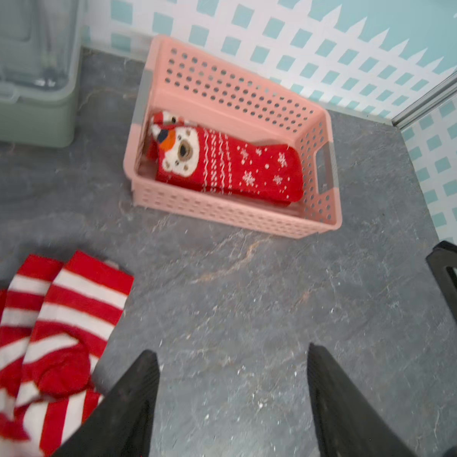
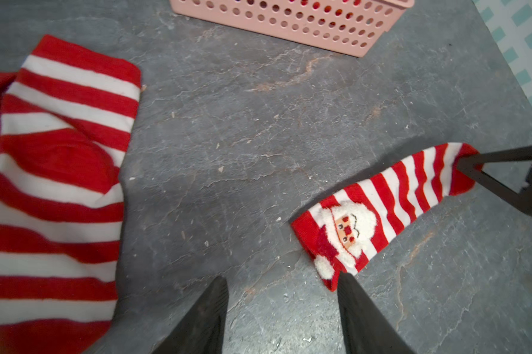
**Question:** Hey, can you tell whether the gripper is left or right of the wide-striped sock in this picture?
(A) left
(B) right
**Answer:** A

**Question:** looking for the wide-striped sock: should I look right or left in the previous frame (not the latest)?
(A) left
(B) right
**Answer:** A

